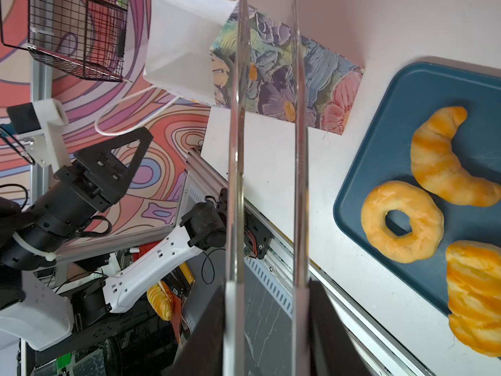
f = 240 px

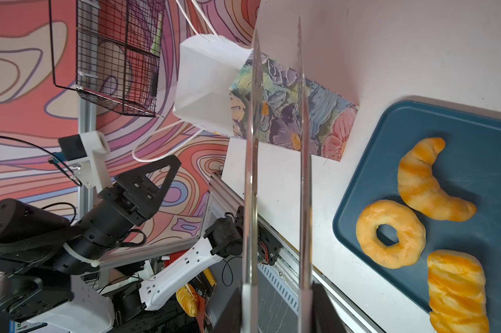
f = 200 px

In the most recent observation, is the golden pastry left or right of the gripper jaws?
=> right
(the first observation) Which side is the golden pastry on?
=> right
